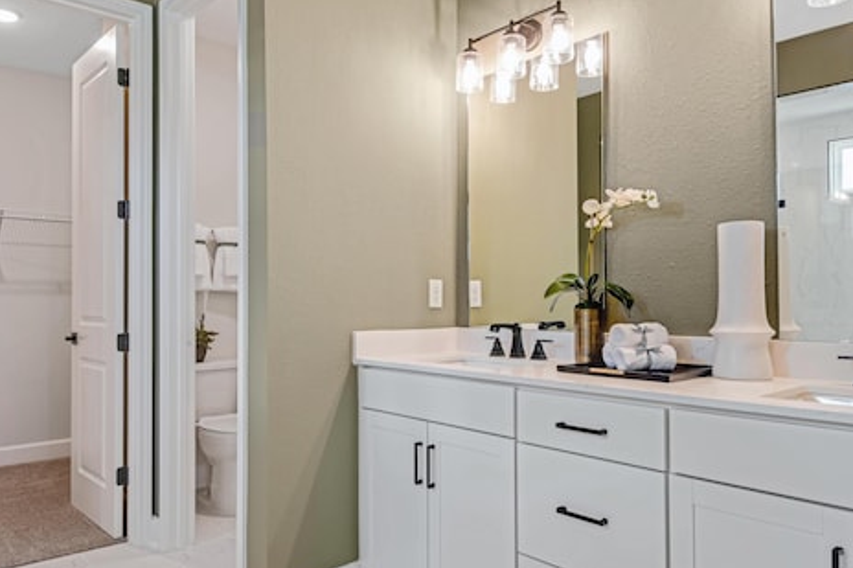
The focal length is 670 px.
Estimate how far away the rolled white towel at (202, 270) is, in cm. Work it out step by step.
Opposite edges: (202, 244), (202, 290)
True size ≈ 25.9 cm
Apparent size = 290 − 244 = 46 px
Depth = focal length × true size / apparent size = 670 × 25.9 / 46 = 377.2 cm
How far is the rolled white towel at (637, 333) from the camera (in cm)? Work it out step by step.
Opposite edges: (606, 335), (669, 335)
True size ≈ 18.0 cm
Apparent size = 669 − 606 = 63 px
Depth = focal length × true size / apparent size = 670 × 18.0 / 63 = 191.4 cm
